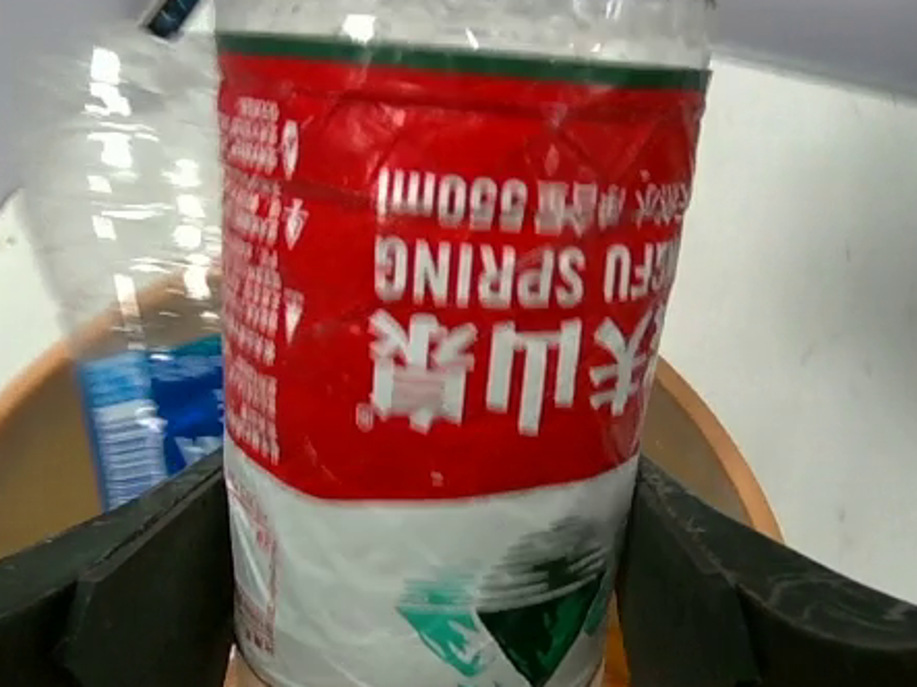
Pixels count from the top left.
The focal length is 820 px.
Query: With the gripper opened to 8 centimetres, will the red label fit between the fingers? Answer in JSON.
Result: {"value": true}
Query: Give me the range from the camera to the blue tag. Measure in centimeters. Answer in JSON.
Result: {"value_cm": 19.0}
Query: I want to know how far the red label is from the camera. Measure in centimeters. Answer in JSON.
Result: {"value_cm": 8.4}
